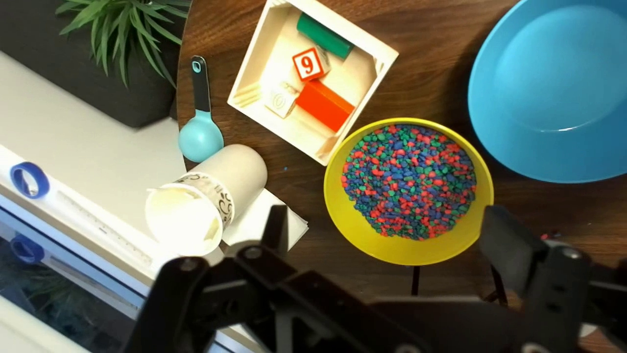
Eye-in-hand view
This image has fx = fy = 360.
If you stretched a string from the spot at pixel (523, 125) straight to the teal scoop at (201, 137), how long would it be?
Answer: 381 mm.
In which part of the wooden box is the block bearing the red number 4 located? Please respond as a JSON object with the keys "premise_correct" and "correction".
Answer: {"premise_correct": false, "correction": "The block in the wooden box bears a red number 9, not a 4."}
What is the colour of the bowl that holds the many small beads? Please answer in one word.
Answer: Yellow
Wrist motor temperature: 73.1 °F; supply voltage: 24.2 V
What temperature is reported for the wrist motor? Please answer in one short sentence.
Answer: The wrist motor temperature is 73.1 °F.
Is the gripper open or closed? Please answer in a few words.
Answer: The gripper is open.
